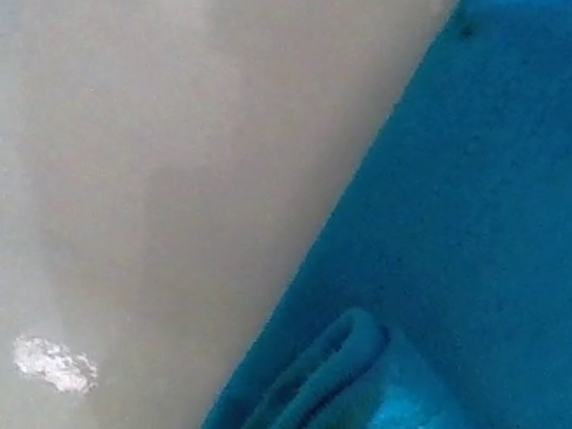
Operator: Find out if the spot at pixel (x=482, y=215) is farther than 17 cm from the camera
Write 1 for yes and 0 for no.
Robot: 0
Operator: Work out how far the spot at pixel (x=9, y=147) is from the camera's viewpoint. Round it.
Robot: The range from the camera to the spot at pixel (x=9, y=147) is 10 cm.
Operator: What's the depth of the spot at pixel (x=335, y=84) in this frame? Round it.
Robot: The distance from the camera to the spot at pixel (x=335, y=84) is 10 cm.
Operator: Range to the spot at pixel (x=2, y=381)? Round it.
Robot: The spot at pixel (x=2, y=381) lies at roughly 11 cm from the camera.
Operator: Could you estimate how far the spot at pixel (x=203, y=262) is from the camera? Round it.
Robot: The camera depth at the spot at pixel (x=203, y=262) is 10 cm.
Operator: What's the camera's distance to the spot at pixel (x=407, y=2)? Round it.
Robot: In camera coordinates, the spot at pixel (x=407, y=2) has a depth of 9 cm.
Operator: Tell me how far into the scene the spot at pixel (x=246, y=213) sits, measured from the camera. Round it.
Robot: The depth of the spot at pixel (x=246, y=213) is 10 cm.
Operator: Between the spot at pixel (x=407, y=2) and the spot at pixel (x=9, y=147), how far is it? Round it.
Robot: The vector from the spot at pixel (x=9, y=147) to the spot at pixel (x=407, y=2) has a length of 6 cm.
